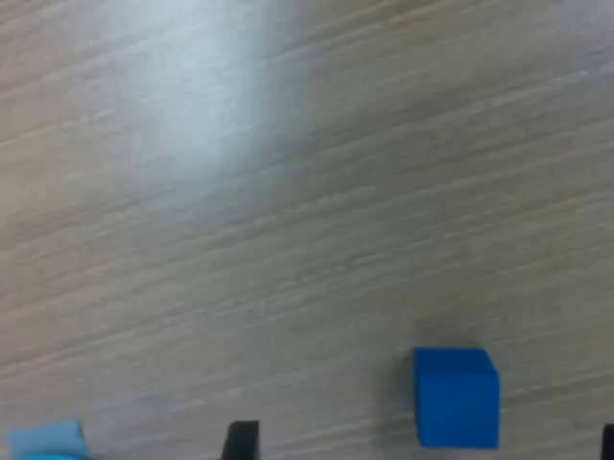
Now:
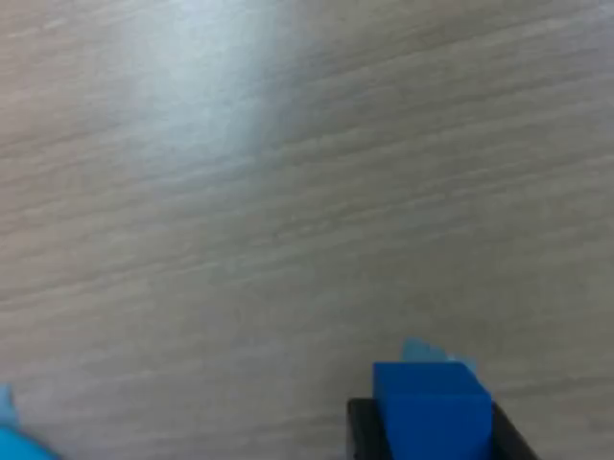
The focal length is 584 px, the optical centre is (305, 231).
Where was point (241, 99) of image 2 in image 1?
[262, 168]
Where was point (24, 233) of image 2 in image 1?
[85, 289]
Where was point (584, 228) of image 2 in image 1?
[555, 260]
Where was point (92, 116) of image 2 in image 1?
[138, 189]
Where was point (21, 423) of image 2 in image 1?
[90, 451]
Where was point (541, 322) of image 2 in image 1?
[525, 339]
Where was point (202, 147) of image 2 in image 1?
[232, 209]
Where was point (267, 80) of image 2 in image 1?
[283, 152]
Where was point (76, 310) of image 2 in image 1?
[132, 352]
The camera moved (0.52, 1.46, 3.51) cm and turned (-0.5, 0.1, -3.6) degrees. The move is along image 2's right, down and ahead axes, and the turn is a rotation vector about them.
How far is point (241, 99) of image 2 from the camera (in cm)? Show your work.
Same point in image 1: (262, 168)
Lens distortion: small
With the camera's turn undone = (262, 168) rotated by (0.5, -0.1, 3.6) degrees = (265, 160)
Disparity in y = 160 - 99 = 61 px
Pixels from centre = 160 - 231 = -71 px
Depth = (focal length · move down - pixels from centre · move ahead) / disparity = (584 · 1.46 - (-71) · 3.51) / 61 = (852.64 - (-249.21)) / 61 = 1101.85 / 61 = 18.1 cm
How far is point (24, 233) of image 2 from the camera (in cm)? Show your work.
Same point in image 1: (85, 289)
Lens distortion: small
With the camera's turn undone = (85, 289) rotated by (0.5, -0.1, 3.6) degrees = (81, 270)
Disparity in x = 81 - 24 = 57 px
Pixels from centre = 81 - 305 = -224 px
Depth = (focal length · move right - pixels from centre · move ahead) / disparity = (584 · 0.52 - (-224) · 3.51) / 57 = (303.68 - (-786.24)) / 57 = 1089.92 / 57 = 19.1 cm
